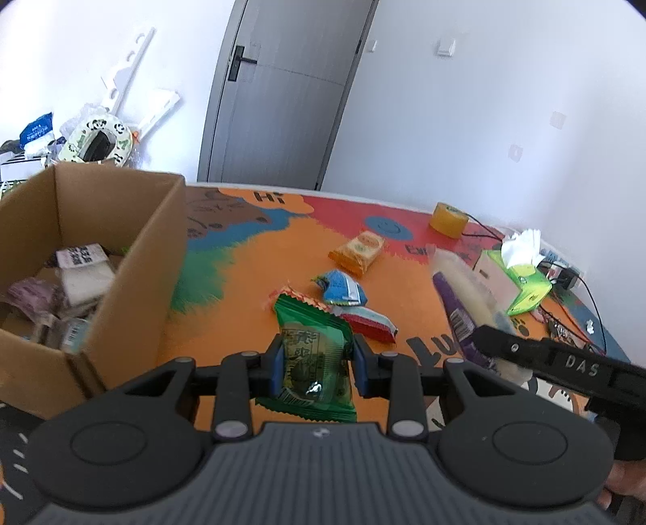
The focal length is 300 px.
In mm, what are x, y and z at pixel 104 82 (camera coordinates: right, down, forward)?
(-1214, -1056, 1104)

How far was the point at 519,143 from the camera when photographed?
766 millimetres

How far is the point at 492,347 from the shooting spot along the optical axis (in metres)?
0.167

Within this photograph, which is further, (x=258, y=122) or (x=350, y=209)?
(x=258, y=122)

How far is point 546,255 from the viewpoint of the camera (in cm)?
65.2

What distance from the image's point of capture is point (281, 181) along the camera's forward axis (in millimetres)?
2015

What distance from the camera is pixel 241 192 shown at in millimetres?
496

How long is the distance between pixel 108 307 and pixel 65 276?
128mm

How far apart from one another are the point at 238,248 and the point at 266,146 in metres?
1.679

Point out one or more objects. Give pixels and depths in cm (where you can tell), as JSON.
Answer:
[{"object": "mat", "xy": [250, 283], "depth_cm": 30.6}, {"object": "green snack packet", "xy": [313, 355], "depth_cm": 13.4}, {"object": "cardboard box", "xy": [121, 259]}]

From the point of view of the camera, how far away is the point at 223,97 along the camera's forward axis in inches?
59.82

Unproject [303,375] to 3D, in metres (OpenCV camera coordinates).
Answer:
(-0.008, 0.048, 0.131)

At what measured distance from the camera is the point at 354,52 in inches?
62.50

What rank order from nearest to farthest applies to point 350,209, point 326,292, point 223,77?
point 326,292, point 350,209, point 223,77

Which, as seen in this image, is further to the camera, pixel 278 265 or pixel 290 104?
pixel 290 104

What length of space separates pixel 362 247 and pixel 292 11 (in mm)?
1792

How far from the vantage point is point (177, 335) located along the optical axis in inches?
8.80

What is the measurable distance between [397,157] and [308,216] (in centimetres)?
106.3
